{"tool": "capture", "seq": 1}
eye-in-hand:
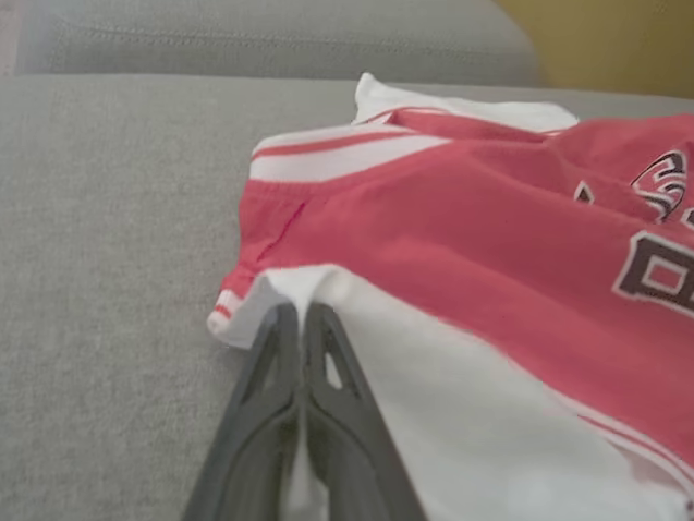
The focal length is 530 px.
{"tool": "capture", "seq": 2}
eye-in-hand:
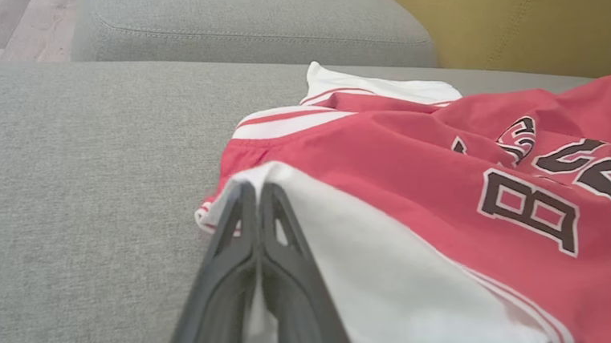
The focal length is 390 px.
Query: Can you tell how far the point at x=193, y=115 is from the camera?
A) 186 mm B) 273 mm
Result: B) 273 mm
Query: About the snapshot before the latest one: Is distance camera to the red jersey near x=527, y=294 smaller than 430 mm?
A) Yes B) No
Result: A) Yes
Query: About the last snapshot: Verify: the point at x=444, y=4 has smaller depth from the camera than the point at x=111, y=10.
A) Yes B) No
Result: B) No
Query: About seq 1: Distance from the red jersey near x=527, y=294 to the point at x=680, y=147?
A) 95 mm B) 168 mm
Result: B) 168 mm
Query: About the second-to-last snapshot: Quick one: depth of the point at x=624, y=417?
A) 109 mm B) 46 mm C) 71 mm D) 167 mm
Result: D) 167 mm
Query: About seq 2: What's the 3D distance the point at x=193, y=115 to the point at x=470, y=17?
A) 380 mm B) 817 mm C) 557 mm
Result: C) 557 mm
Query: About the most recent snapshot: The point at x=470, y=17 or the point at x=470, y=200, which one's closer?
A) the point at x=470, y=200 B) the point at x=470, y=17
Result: A) the point at x=470, y=200
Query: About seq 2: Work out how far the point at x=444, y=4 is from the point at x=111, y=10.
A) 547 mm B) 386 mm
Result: A) 547 mm
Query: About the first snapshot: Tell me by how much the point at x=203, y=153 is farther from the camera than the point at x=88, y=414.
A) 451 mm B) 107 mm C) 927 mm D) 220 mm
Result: B) 107 mm
